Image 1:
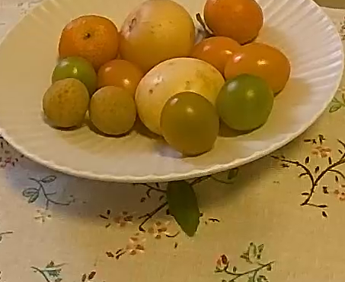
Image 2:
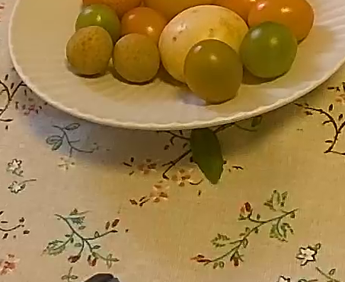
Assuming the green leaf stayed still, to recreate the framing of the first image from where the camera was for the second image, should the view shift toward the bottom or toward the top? toward the top
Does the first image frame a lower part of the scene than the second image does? no
